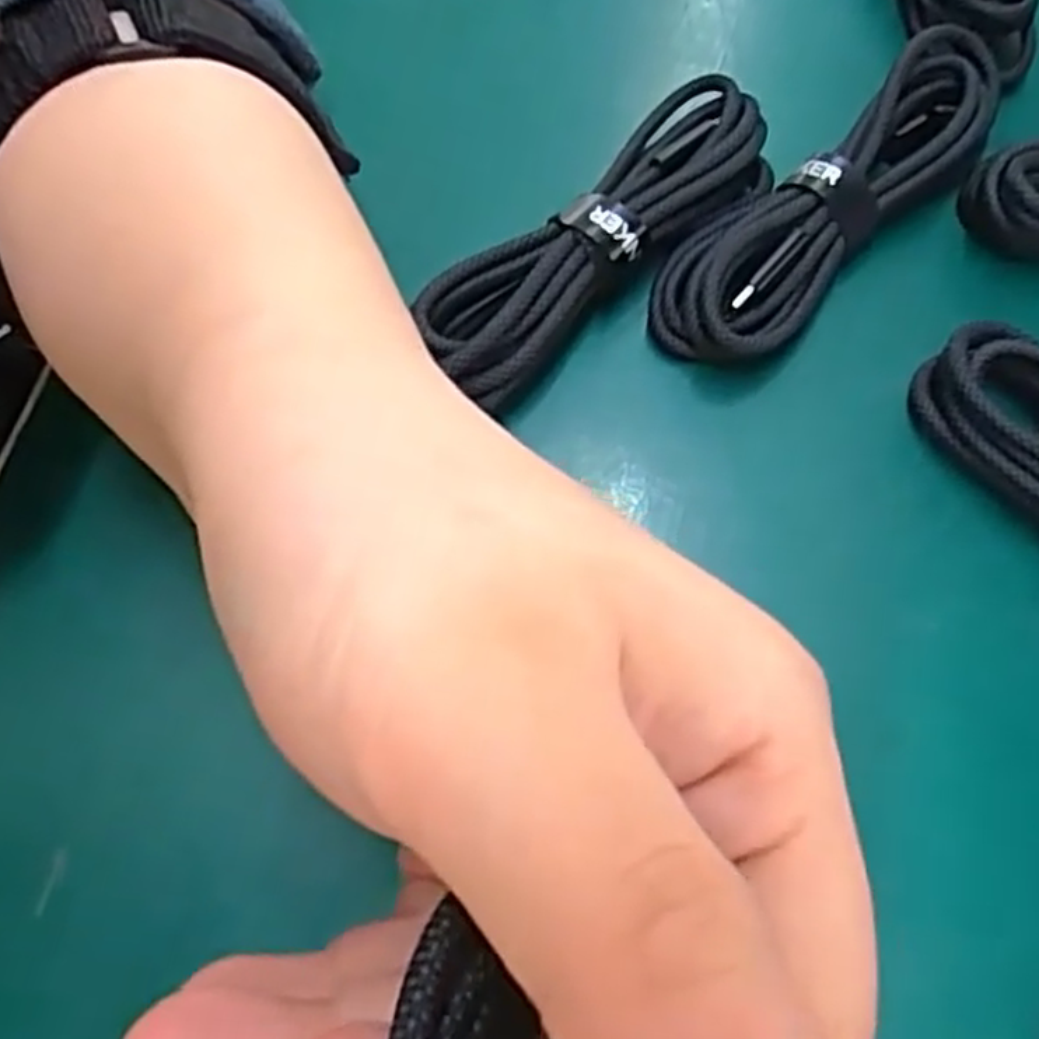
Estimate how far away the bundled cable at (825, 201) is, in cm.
25.6
